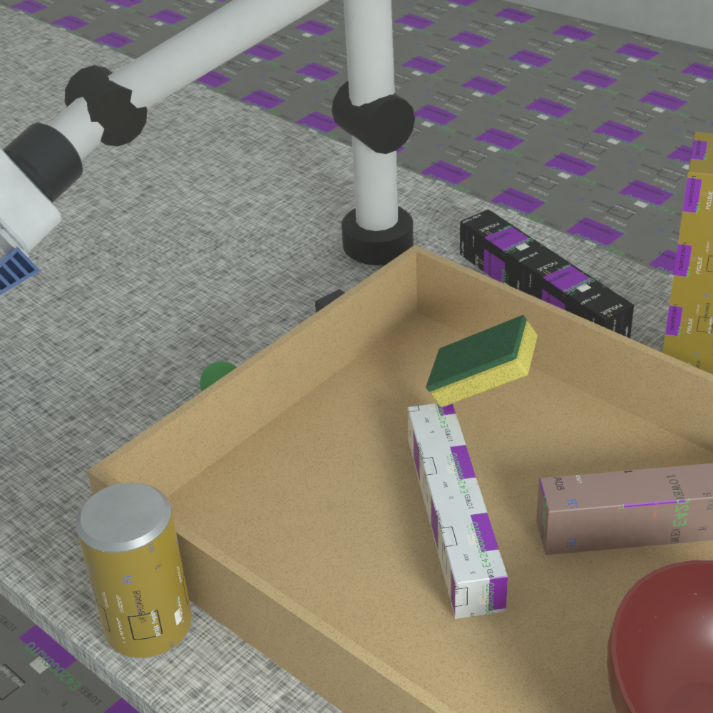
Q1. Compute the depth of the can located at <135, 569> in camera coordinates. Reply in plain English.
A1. The distance from the camera to the can located at <135, 569> comes out to 84.1cm.

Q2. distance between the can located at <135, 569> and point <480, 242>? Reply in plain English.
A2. The direct distance between the can located at <135, 569> and point <480, 242> works out to 56.3cm.

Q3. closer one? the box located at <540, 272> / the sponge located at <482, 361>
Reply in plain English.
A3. The box located at <540, 272> and the sponge located at <482, 361> differ in depth, and the closer of them is the sponge.

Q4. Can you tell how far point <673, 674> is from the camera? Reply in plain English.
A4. Point <673, 674> is at a depth of 83.1cm.

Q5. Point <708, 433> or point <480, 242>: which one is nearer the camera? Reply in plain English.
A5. Of point <708, 433> and point <480, 242>, the lower depth value goes to point <708, 433>.

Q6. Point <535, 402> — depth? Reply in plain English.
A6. The z-distance from the camera to point <535, 402> is 110.3cm.

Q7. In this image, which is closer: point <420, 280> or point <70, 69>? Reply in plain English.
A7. Measured from the camera, the closer of point <420, 280> and point <70, 69> is point <420, 280>.

